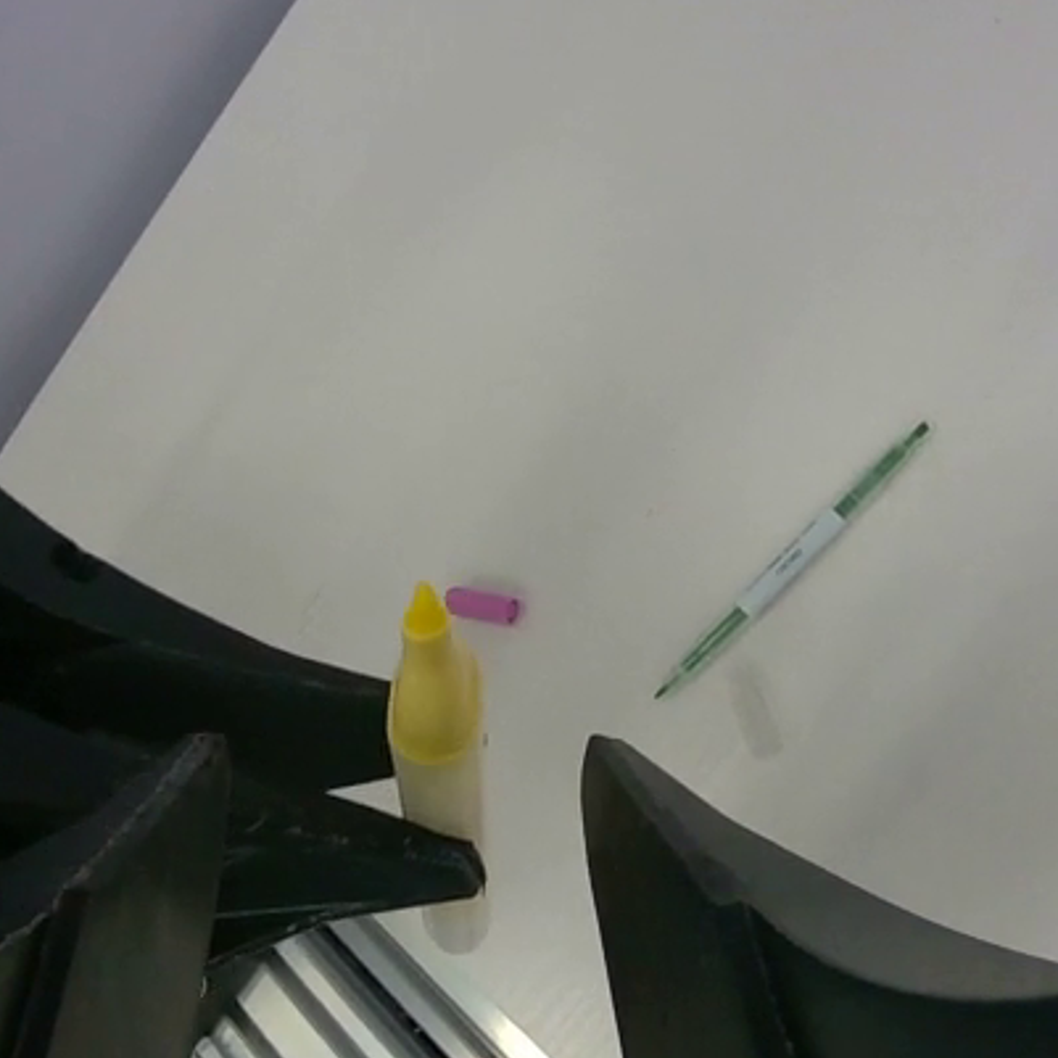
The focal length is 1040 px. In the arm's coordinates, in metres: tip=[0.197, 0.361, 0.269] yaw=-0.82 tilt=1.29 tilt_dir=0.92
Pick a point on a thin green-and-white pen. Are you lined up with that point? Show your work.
Thin green-and-white pen: pixel (821, 531)
Where the gripper would land, going straight down: (430, 774)
Offset right in the image ≈ 0.031 m
Offset up in the image ≈ 0.131 m
Image right, in the arm's axes = (cos(yaw), sin(yaw)) = (cos(-0.82), sin(-0.82)) = (0.682, -0.731)
Image up, in the arm's axes = (-sin(yaw), cos(yaw)) = (0.731, 0.682)
Move = offset right · image right + offset up · image up = 0.031 · (0.682, -0.731) + 0.131 · (0.731, 0.682) = (0.117, 0.067) m
Target = tip + move = (0.197, 0.361) + (0.117, 0.067) = (0.314, 0.428) m
Length of the move = √(0.117² + 0.067²) = 0.135 m
Lined up (within 0.02 m)? 0.135 ≥ 0.02, so no
